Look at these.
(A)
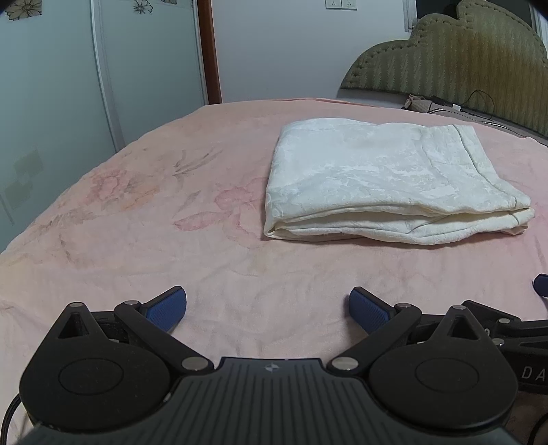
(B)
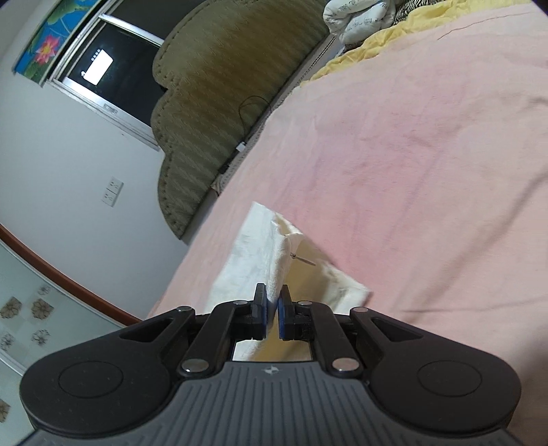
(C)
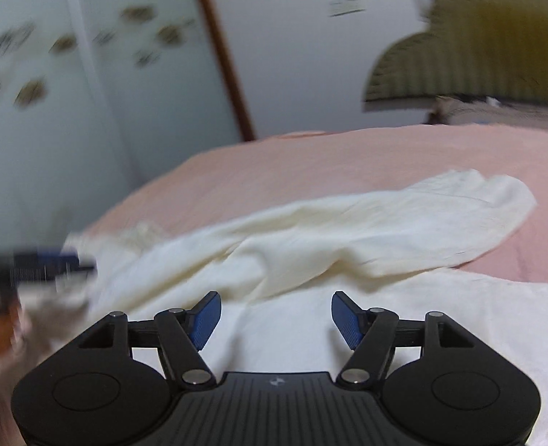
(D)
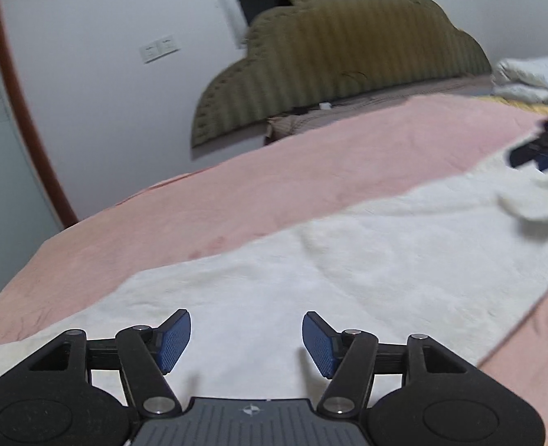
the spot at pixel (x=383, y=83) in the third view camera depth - 1119 millimeters
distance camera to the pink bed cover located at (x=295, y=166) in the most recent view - 515 millimeters
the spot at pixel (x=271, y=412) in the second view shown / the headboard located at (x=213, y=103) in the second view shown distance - 1525 millimeters
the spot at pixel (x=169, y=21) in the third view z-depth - 1135 millimeters
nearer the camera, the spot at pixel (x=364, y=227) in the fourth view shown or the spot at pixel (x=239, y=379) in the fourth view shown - The spot at pixel (x=239, y=379) in the fourth view shown
